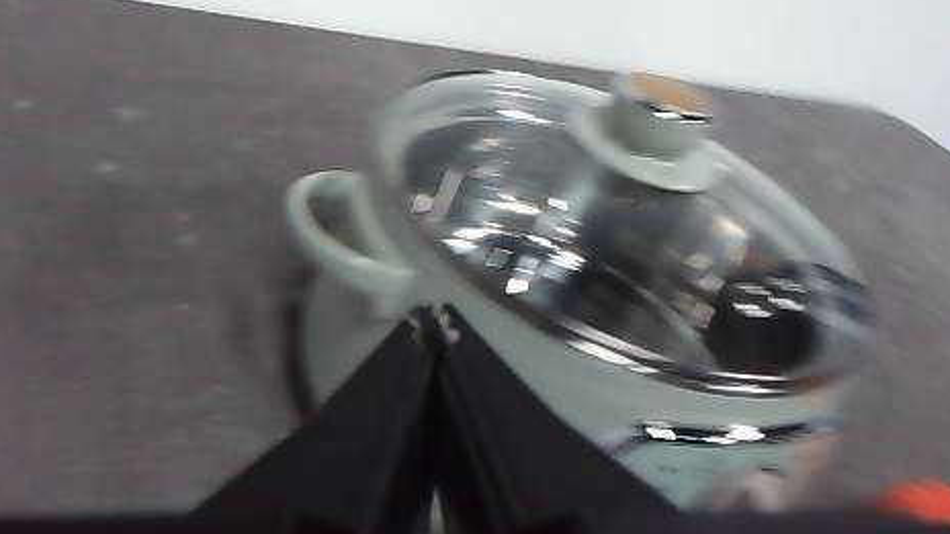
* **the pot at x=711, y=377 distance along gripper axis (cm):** 16.5
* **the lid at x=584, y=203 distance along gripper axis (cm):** 29.2
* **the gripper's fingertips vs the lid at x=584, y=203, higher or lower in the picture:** lower
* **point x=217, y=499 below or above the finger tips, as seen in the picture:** below
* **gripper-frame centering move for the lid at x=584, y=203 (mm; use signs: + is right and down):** [73, 108]
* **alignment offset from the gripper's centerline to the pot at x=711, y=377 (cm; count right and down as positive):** [9.9, 12.0]
